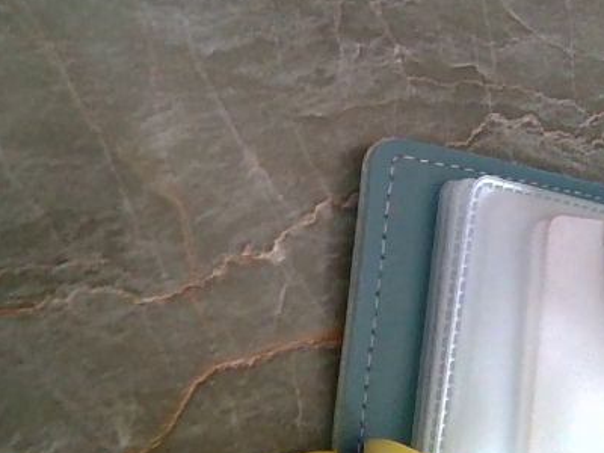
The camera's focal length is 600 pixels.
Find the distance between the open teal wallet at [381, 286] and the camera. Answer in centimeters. 9
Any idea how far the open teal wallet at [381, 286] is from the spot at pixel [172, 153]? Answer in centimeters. 4
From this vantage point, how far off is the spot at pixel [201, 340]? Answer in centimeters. 8
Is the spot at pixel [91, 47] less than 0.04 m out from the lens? no
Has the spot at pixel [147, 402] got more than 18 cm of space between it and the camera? no
